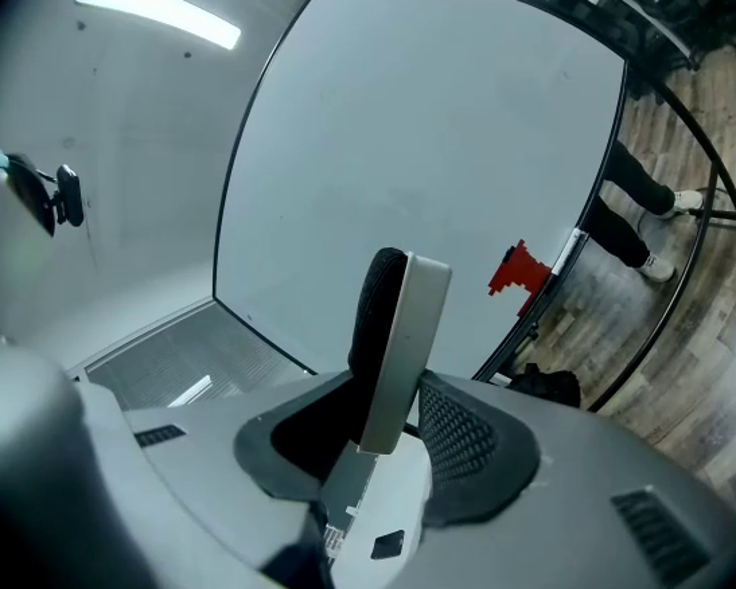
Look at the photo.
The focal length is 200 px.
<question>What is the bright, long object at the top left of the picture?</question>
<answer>A ceiling light</answer>
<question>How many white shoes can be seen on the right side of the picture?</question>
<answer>There are two white shoes.</answer>
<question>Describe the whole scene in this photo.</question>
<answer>A gripper holds a whiteboard eraser with a dark pad and a pale back in front of a large, blank whiteboard with a black frame. A red pixelated shape is on the board near its edge, and someone's legs in dark trousers and white shoes are visible on a wood-look floor at the right. The view is tilted, with a bright ceiling light at the top left.</answer>
<question>Work out how far the point at [320, 354] is from the camera's viewpoint. A rough figure will do.</question>
<answer>~53 centimeters</answer>
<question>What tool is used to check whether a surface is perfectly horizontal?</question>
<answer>A spirit level</answer>
<question>Taking the point at [507, 210] as the closer one, how much farther is the point at [215, 144]? A rough figure will do.</question>
<answer>~69 centimeters</answer>
<question>Is it the case that the point at [277, 241] lies farther from the camera than the eraser seen at [394, 340]? Answer yes or no.</question>
<answer>yes</answer>
<question>Identify whichever of the point at [222, 266] and the point at [559, 191] lies farther from the camera.</question>
<answer>the point at [222, 266]</answer>
